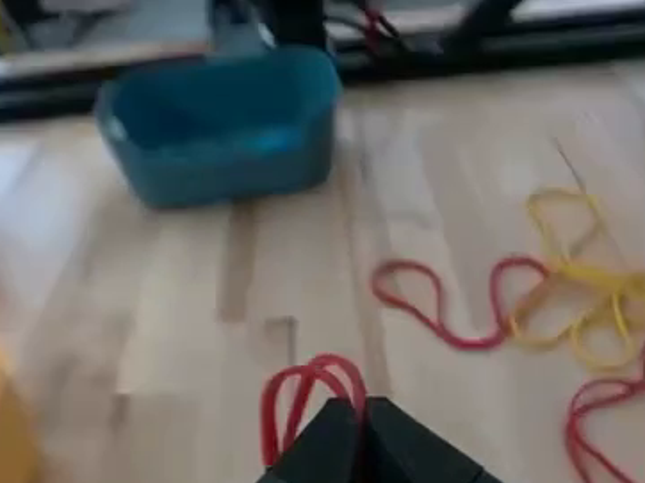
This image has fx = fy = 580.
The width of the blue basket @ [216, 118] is 5.5 inches.
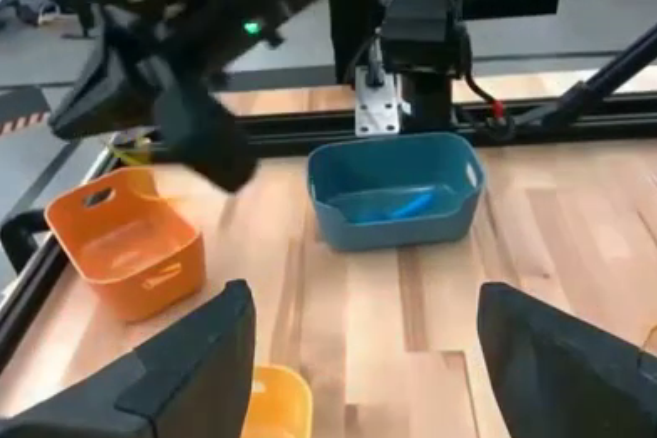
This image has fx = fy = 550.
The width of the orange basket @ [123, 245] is 4.1 inches.
